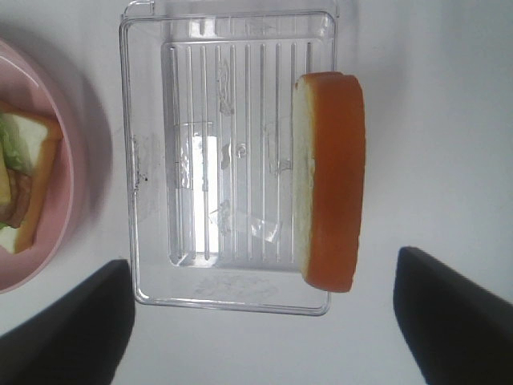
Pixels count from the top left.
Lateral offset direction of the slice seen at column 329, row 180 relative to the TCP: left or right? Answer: right
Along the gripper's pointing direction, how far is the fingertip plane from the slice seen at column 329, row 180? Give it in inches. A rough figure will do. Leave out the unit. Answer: 2
